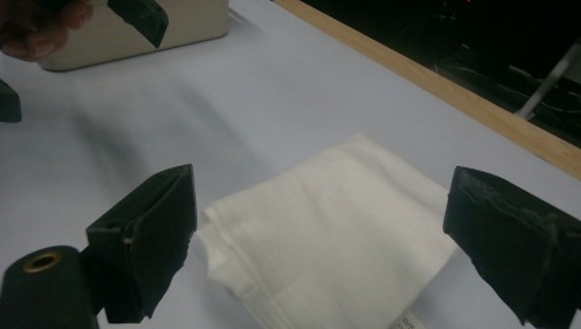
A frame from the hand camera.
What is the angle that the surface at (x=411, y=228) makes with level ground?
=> 10 degrees
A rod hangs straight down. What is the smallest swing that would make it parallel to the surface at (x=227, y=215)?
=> 74 degrees
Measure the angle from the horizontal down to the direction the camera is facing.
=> 47 degrees
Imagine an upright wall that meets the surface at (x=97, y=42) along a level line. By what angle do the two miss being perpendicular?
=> 86 degrees
